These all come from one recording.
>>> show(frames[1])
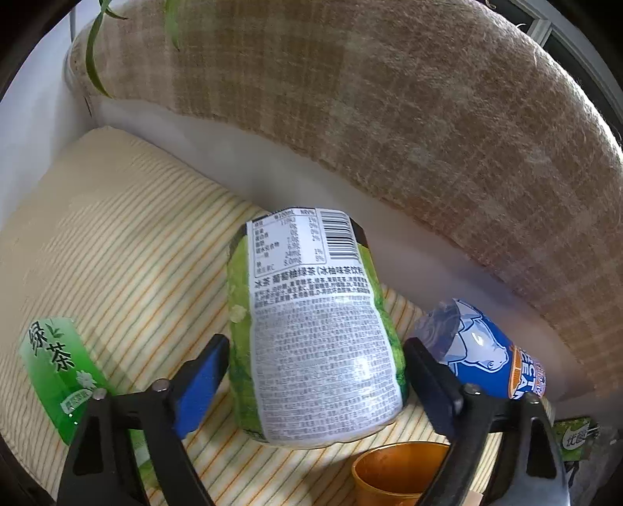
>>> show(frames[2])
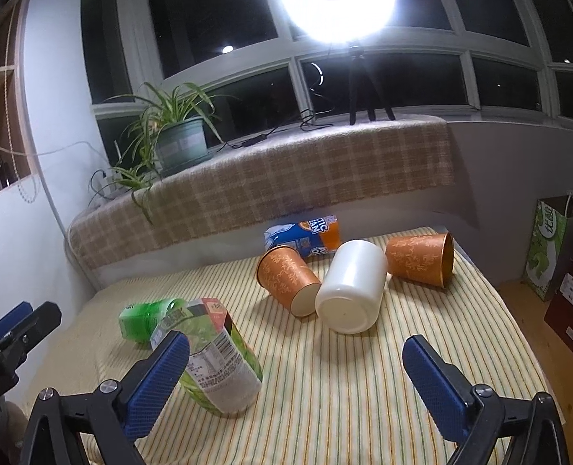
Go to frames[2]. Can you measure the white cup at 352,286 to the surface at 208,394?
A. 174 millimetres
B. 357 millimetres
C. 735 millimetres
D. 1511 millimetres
A
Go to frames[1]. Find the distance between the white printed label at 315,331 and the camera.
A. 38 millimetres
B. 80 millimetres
B
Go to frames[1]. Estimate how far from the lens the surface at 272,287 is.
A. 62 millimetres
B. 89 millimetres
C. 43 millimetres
B
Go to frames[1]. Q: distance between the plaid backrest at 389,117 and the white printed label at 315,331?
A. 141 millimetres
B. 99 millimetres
B
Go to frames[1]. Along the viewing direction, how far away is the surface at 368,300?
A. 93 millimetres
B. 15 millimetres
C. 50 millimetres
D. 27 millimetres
A
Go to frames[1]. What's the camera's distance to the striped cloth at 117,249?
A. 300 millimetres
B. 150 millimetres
B
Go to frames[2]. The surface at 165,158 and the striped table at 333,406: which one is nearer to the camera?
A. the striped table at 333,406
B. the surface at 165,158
A
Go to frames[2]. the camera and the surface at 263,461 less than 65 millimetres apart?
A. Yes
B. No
B
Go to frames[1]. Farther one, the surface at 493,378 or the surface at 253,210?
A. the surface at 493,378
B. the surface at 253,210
B
